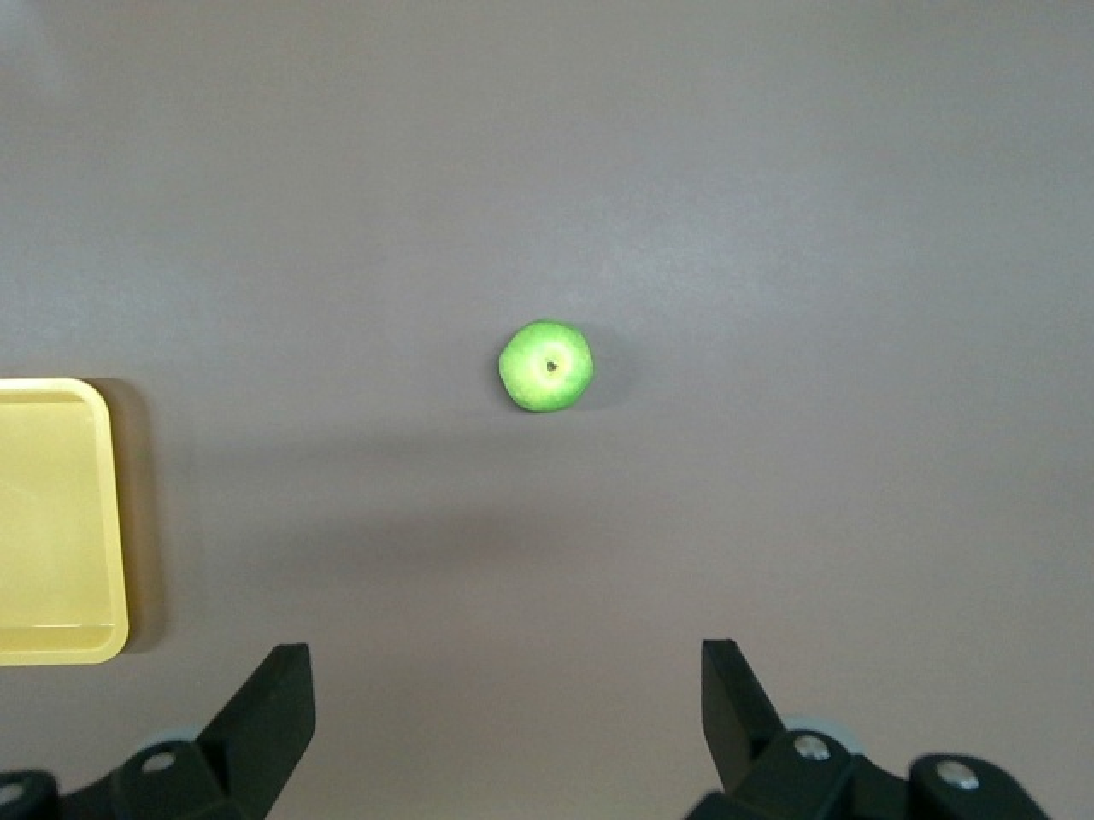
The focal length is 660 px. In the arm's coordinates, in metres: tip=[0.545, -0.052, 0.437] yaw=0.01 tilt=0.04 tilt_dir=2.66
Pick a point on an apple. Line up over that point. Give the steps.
Apple: at (544, 366)
Spot straight below the gripper: (553, 432)
Gap right in the picture ≈ -0.004 m
Gap up in the picture ≈ 0.062 m
Picture right, in the arm's axes = (cos(yaw), sin(yaw)) = (cos(0.01), sin(0.01)) = (1.000, 0.010)
Picture up, in the arm's axes = (-sin(yaw), cos(yaw)) = (-0.010, 1.000)
Move = gap right × picture right + gap up × picture up = -0.004 × (1.000, 0.010) + 0.062 × (-0.010, 1.000) = (-0.005, 0.062) m
Target = tip + move = (0.545, -0.052) + (-0.005, 0.062) = (0.540, 0.010) m
Length of the move = √((-0.005)² + 0.062²) = 0.062 m
Lined up already (within 0.02 m)? 0.062 ≥ 0.02, so no
